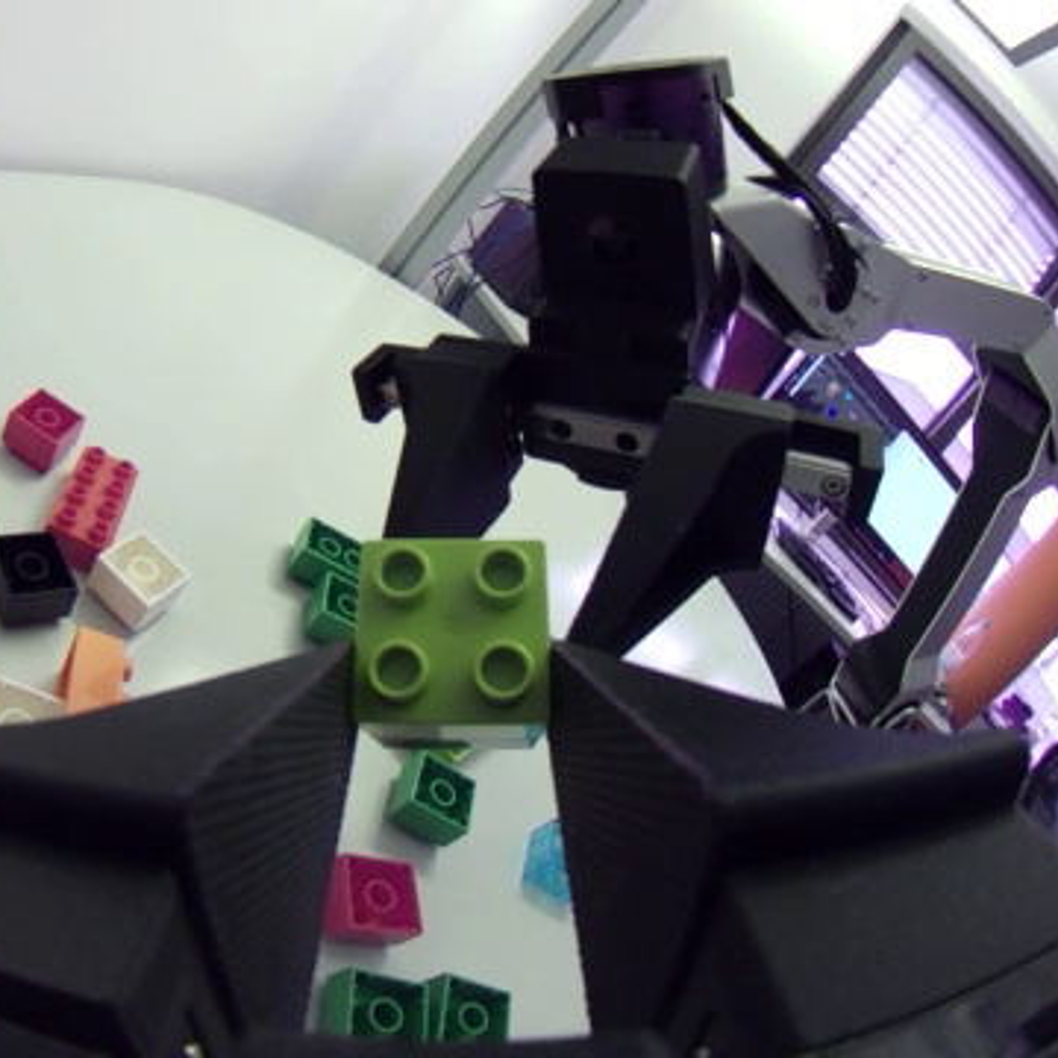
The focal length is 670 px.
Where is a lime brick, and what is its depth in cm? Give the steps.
Location: (451, 615)
Opposite edges: (451, 539), (451, 739)
Span in the image = 739 - 539 = 200 px
Actual span: about 3.4 cm
Depth = focal length * actual span / span in the image = 670 * 3.4 / 200 = 11.4 cm
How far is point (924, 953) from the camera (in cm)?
2.6
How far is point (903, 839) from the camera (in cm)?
3.7
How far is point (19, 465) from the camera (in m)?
0.28
